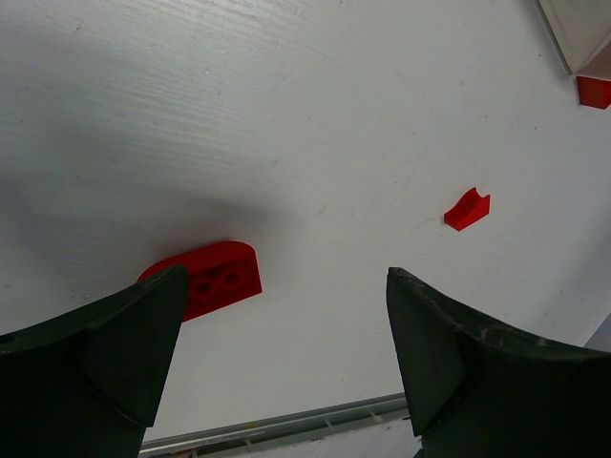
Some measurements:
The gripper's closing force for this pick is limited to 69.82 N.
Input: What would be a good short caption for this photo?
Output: Gripper above scattered red plastic pieces
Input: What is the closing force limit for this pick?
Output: 69.82 N
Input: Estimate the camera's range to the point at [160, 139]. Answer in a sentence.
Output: The depth is 177 mm.
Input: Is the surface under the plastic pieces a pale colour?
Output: Yes, the surface is pale grey or white.
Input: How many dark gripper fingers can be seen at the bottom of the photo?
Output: Two fingers
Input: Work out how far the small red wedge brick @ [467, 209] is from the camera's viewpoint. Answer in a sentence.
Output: It's 291 mm away.
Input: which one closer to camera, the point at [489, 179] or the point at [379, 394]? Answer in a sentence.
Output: The point at [489, 179] is the nearer one.
